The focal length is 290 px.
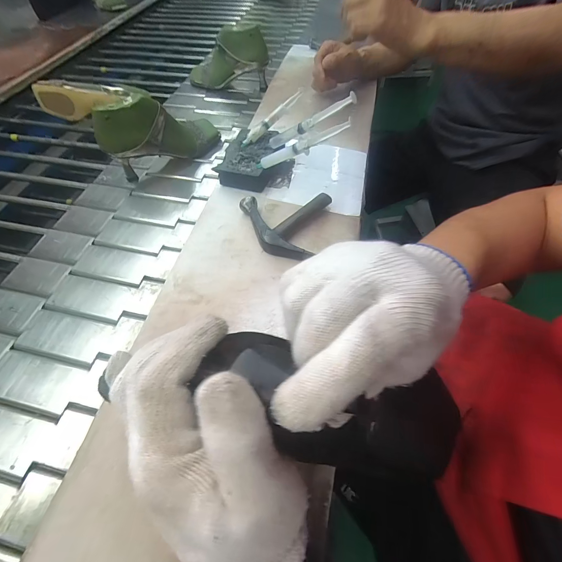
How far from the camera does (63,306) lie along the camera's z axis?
1.465 feet

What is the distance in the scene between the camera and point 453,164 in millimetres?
738

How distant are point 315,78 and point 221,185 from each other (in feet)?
1.153

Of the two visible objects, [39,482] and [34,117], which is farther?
[34,117]

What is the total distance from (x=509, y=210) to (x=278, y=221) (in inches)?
11.46

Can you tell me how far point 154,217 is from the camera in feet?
1.807

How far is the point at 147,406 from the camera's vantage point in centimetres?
14.3

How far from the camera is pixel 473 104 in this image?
0.679 m

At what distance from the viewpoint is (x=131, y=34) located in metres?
1.111

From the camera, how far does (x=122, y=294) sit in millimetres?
453

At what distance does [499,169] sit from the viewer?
2.277 ft

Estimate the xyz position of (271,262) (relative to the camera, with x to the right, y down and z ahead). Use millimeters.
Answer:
(-13, -26, 402)

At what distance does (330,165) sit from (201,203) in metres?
0.252

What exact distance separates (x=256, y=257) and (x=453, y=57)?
0.446m

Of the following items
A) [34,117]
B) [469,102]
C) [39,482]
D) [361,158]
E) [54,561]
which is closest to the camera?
[54,561]

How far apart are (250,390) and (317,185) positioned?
419mm

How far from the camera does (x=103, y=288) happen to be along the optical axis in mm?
461

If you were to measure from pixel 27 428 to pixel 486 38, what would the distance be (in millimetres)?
811

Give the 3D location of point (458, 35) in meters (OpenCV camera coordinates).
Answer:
(0.262, -0.362, 0.400)

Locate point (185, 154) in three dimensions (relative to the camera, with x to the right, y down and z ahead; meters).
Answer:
(-0.202, -0.271, 0.610)

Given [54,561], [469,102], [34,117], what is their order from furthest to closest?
[34,117], [469,102], [54,561]

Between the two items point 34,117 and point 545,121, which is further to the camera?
point 34,117

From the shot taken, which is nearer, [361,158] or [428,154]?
[361,158]
